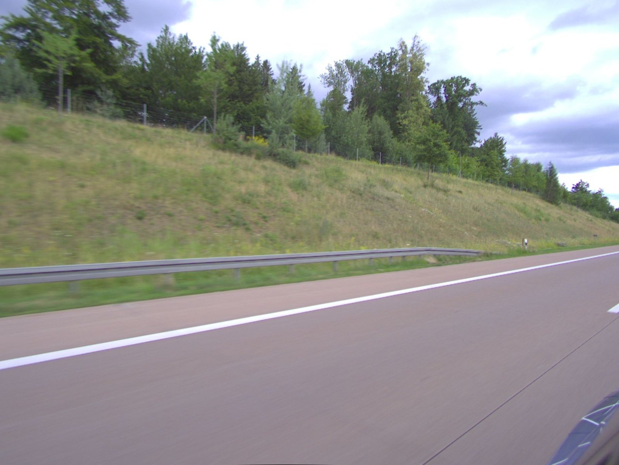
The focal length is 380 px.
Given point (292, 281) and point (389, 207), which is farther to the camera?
point (389, 207)

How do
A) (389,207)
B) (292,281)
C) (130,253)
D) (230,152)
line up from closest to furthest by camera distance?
(292,281) → (130,253) → (230,152) → (389,207)

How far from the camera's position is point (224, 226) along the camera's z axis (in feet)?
56.1

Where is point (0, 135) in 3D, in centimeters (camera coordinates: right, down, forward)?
(-1363, -414, 1611)

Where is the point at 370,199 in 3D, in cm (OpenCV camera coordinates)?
(479, -248, 3079)

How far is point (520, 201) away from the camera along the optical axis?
2417 inches

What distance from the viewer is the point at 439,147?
48461 millimetres

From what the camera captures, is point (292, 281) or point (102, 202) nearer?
point (292, 281)

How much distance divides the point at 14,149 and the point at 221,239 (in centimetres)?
953

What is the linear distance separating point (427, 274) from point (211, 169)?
1374 cm

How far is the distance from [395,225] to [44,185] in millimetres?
20797

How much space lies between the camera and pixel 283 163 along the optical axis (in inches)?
1202

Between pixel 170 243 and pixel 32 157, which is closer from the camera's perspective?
pixel 170 243

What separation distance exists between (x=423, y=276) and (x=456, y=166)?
64.3 m

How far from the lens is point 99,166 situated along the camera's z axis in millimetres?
17028

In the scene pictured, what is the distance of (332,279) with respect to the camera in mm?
11589

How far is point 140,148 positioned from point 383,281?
16081mm

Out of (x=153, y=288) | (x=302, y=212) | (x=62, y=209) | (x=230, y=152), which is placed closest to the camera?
(x=153, y=288)

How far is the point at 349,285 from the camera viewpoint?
10.4 m

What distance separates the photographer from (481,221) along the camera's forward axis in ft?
128

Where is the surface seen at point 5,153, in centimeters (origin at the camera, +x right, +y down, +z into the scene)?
(-1233, -309, 1482)

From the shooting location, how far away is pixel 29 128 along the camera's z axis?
1800 cm

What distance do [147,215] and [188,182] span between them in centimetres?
433
